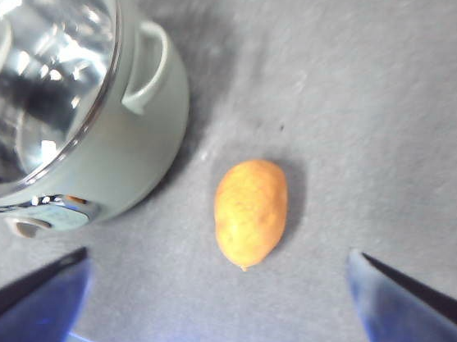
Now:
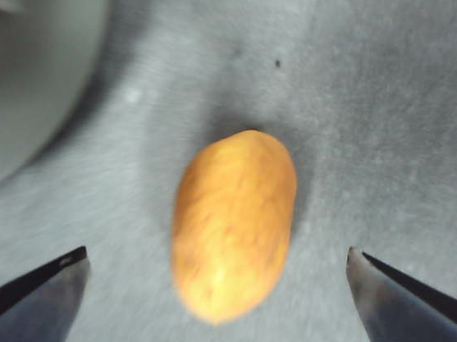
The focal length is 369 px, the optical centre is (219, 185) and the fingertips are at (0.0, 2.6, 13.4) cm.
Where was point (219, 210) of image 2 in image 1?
[233, 195]
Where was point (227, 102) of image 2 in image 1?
[254, 153]
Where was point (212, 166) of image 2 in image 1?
[230, 175]
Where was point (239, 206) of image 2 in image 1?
[243, 192]
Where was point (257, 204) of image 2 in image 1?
[253, 191]
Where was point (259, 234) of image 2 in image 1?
[254, 205]
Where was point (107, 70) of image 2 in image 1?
[190, 145]
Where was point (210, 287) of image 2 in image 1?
[231, 235]
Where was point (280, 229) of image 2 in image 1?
[267, 203]
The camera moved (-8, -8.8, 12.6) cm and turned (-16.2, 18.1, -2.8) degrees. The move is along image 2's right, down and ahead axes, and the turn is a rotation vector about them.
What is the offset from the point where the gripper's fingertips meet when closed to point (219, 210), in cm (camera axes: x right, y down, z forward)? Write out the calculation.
In image 1: (233, 195)
Lens distortion: small
Without the rotation = (233, 195) rotated by (16.2, -18.1, 2.8) degrees = (114, 84)
Shift in y = 84 - 210 = -126 px
Pixels from centre = 84 - 185 = -101 px
Depth = (focal length * move down - pixels from centre * move ahead) / shift = (369 * (-8.8) - (-101) * 12.6) / (-126) = (-3247.2 - (-1272.6)) / (-126) = -1974.6 / (-126) = 15.7 cm
Right of the camera = (x - centre x) * depth / focal length = (219 - 219) * 15.7 / 369 = 0.0 cm
Down from the camera = (y - centre y) * depth / focal length = (210 - 185) * 15.7 / 369 = 1.1 cm
Offset = (right, down, depth) - fingertips = (0.0, 1.1, 15.7) - (0.0, 2.6, 13.4) = (0.0, -1.5, 2.3) cm
If I closed now, would that point be between the fingertips? no
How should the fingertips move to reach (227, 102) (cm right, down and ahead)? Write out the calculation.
In image 1: (254, 153)
Lens distortion: small
Without the rotation = (254, 153) rotated by (16.2, -18.1, 2.8) degrees = (138, 38)
Shift in x = 138 - 227 = -89 px
Pixels from centre = 138 - 219 = -81 px
Depth = (focal length * move right - pixels from centre * move ahead) / shift = (369 * (-8) - (-81) * 12.6) / (-89) = (-2952 - (-1020.6)) / (-89) = -1931.4 / (-89) = 21.7 cm
Right of the camera = (x - centre x) * depth / focal length = (227 - 219) * 21.7 / 369 = 0.5 cm
Down from the camera = (y - centre y) * depth / focal length = (102 - 185) * 21.7 / 369 = -4.9 cm
Offset = (right, down, depth) - fingertips = (0.5, -4.9, 21.7) - (0.0, 2.6, 13.4) = (0.5, -7.5, 8.3) cm
If I closed now, would that point be between the fingertips? no
